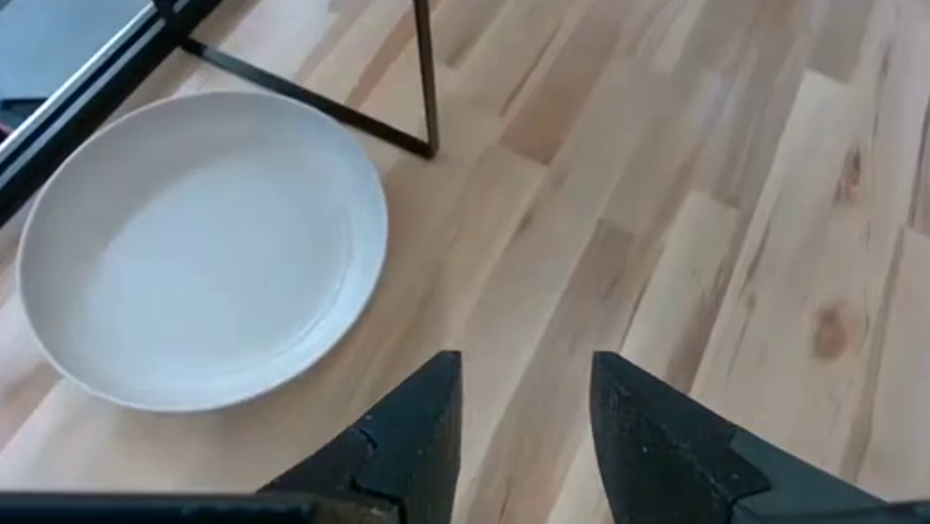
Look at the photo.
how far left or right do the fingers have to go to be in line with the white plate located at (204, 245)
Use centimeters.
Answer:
Left: 18 centimetres.
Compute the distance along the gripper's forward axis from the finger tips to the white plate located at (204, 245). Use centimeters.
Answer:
25 centimetres.
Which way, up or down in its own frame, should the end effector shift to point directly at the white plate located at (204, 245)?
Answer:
Down.
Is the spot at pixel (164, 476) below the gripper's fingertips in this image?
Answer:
Yes.
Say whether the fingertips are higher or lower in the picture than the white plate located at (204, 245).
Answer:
Lower.
